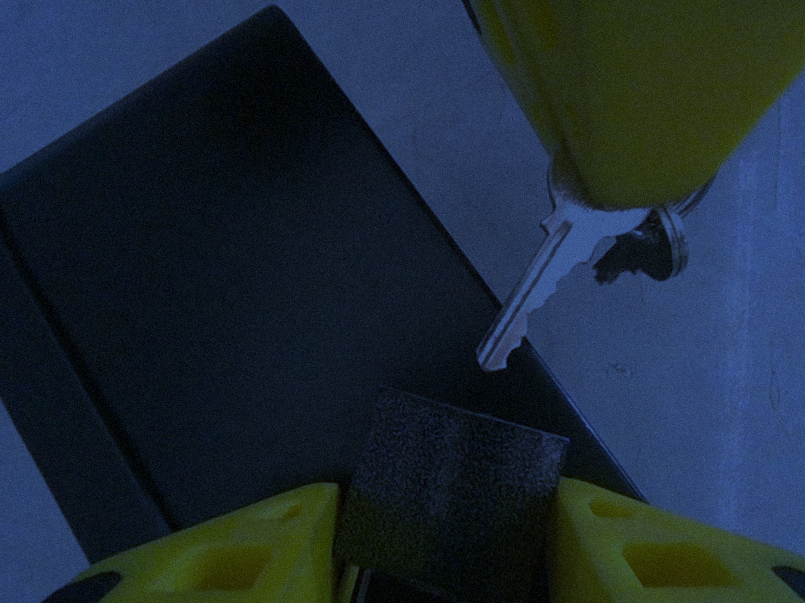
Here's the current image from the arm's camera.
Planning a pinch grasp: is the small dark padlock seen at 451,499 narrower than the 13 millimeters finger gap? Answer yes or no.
No
